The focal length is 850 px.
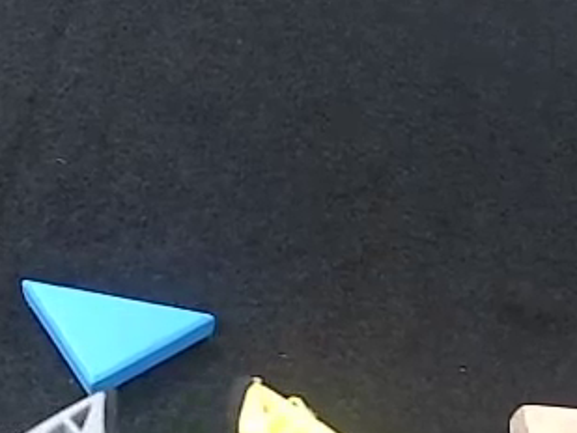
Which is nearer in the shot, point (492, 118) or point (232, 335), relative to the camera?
point (232, 335)

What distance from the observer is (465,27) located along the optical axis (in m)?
0.26

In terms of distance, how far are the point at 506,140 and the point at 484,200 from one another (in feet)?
0.07

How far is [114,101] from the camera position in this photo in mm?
218

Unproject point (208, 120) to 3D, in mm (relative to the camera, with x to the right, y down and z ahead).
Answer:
(-20, -25, 219)

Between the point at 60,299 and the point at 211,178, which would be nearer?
the point at 60,299

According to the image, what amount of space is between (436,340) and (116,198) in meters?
0.08

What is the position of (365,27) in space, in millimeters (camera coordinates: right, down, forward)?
(21, -53, 250)

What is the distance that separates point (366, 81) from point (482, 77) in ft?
0.10

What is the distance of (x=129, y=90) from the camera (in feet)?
0.73

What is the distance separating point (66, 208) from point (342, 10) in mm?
106

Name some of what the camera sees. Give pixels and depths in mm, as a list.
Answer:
- blue triangle (118, 329): 167 mm

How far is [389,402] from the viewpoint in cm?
17.6

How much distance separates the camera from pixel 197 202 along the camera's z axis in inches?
7.91

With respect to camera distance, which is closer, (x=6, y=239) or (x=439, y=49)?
(x=6, y=239)

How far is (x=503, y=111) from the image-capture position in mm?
235

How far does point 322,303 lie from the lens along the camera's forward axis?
0.19 metres

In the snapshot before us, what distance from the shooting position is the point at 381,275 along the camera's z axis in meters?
0.20
